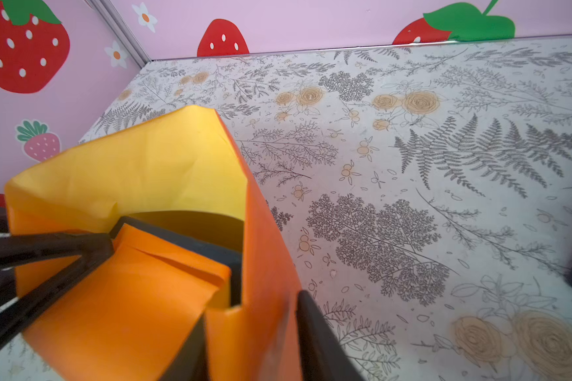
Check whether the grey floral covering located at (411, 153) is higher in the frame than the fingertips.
Yes.
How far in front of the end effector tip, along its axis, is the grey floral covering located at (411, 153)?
7.1 in.
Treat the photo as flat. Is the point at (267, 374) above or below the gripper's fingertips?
Below.
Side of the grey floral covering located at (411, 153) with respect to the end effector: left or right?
Right.
